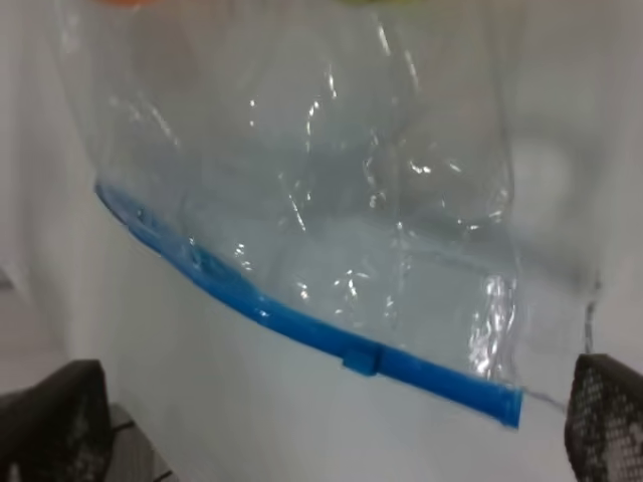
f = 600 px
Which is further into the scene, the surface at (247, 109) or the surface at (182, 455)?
The surface at (182, 455)
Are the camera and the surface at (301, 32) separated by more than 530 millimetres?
Nope
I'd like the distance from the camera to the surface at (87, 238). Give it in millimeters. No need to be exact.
About 534 millimetres
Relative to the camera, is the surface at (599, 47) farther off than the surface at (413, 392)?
Nope
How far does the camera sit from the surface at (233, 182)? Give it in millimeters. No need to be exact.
About 335 millimetres
